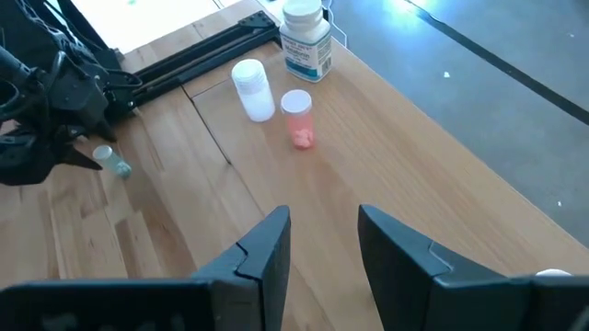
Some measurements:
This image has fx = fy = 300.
Q1. Current distance from fingertips to the white cap at column 295, row 101 in centimetres? Format: JSON
A1. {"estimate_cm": 17}

Q2. Current distance from fingertips to the white bottle at column 306, row 28 in centimetres? Format: JSON
A2. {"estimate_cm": 25}

